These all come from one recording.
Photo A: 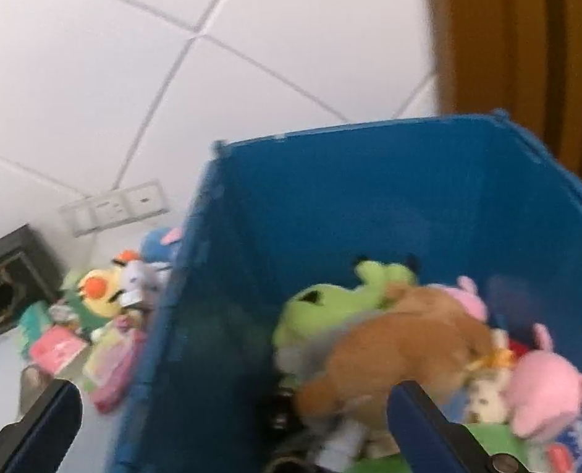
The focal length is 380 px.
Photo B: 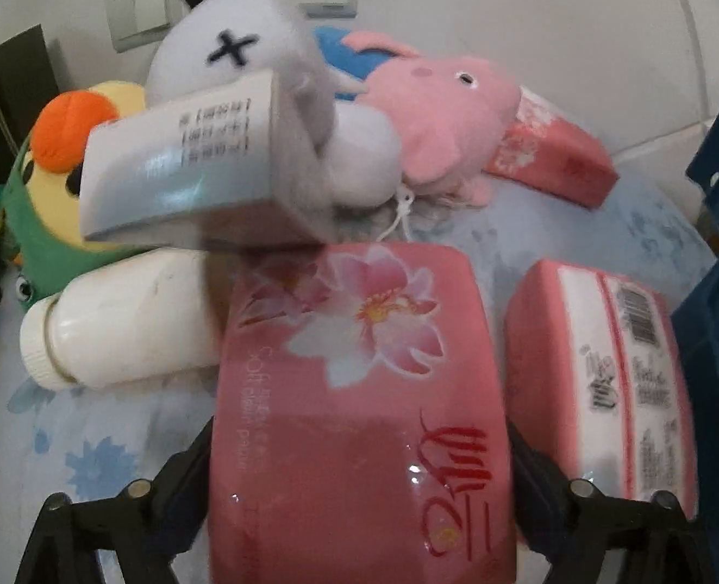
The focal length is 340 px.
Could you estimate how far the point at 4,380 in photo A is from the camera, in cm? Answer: 58.0 cm.
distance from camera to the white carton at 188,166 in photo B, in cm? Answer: 4.3 cm.
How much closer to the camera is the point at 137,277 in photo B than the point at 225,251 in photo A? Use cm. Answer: 29.5 cm.
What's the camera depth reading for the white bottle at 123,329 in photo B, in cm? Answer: 9.9 cm.
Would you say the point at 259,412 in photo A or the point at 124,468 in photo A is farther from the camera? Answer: The point at 259,412 in photo A.
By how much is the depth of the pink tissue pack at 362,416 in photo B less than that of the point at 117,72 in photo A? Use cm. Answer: 54.1 cm.
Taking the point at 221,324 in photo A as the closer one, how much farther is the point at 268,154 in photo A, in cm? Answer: 17.0 cm.
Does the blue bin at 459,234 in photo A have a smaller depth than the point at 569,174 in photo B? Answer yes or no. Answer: No.
